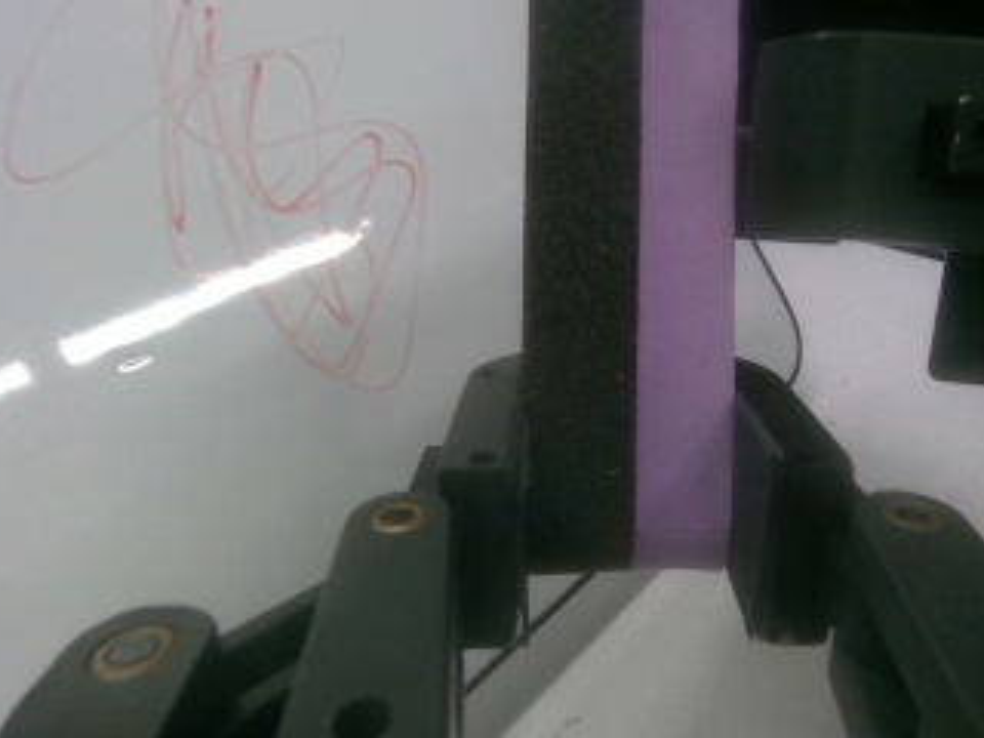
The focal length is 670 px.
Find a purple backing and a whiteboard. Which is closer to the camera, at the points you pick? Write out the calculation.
Purple backing: pixel (699, 518), depth ≈ 8.0 cm
Whiteboard: pixel (170, 395), depth ≈ 17.1 cm
Comparison: 8.0 < 17.1
Answer: purple backing
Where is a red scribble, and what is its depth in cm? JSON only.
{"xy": [278, 173], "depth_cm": 20.1}
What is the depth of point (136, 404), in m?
0.166
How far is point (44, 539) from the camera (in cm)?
15.0
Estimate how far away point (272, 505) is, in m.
0.178
